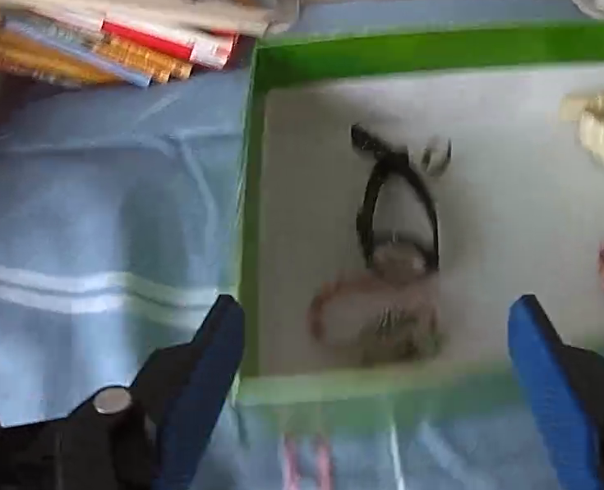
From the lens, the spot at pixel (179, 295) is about twenty-seven centimetres away.
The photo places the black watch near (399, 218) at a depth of twenty-seven centimetres.
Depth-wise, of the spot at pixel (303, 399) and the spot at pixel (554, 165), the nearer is the spot at pixel (303, 399).
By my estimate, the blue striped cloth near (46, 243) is thirty centimetres from the camera.
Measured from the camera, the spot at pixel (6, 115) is forty centimetres away.
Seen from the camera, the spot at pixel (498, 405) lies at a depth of twenty centimetres.
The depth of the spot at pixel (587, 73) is twenty-eight centimetres.
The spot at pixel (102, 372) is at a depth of twenty-four centimetres.
